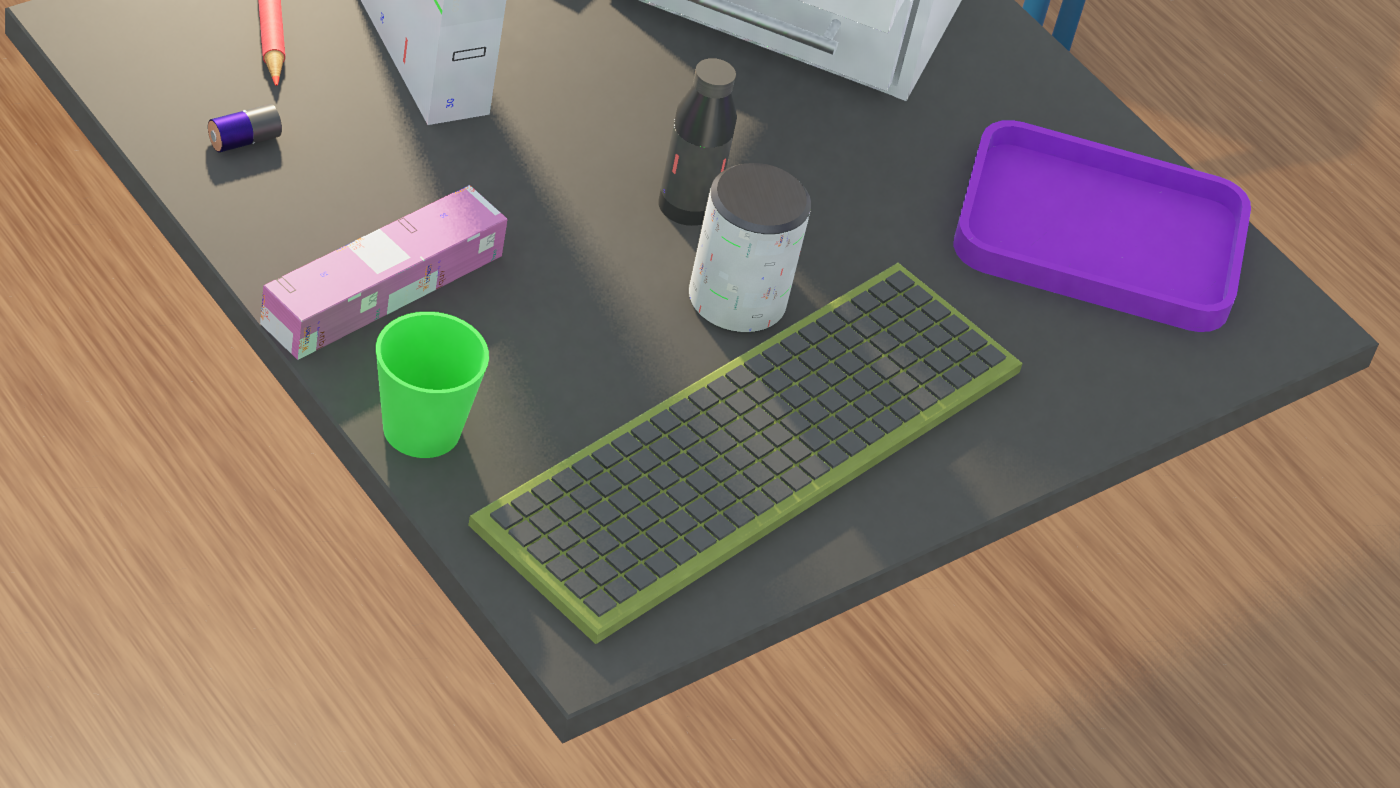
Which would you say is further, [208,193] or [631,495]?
[208,193]

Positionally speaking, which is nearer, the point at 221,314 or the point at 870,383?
the point at 870,383

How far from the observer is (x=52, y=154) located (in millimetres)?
3636

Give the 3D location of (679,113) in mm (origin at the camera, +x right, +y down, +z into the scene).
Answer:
(-15, -209, 2361)

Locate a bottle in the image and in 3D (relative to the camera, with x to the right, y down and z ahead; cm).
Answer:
(699, 143), at (0.0, -18.7, 236.1)

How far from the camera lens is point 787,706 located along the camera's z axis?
3247 millimetres

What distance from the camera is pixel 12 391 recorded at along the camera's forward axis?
11.077ft

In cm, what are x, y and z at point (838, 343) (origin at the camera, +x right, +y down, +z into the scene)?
(10.2, -3.7, 233.4)

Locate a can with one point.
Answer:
(749, 247)

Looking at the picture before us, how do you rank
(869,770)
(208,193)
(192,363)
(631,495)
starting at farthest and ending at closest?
(192,363) → (869,770) → (208,193) → (631,495)

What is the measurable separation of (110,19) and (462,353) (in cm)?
47.9

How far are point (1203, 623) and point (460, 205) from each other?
1.354 m

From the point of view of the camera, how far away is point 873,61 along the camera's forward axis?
2.535 meters

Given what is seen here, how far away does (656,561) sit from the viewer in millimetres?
2159

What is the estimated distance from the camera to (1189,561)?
11.409 feet

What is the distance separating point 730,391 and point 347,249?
295mm

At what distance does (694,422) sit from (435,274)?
8.90 inches

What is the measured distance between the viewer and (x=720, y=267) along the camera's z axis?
7.566 feet

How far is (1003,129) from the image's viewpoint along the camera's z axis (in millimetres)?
2528
